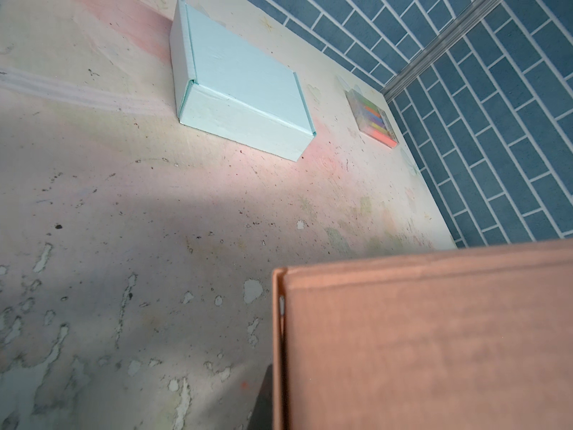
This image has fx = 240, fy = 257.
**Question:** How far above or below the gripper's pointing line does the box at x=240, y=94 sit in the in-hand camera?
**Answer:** You need 96mm up.

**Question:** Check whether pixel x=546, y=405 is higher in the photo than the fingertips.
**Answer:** Nope.

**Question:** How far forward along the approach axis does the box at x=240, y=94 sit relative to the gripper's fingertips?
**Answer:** It's 204mm.

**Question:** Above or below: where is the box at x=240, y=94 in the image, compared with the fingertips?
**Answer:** The box at x=240, y=94 appears above the fingertips in the image.

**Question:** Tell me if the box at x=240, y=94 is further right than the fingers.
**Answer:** Nope.

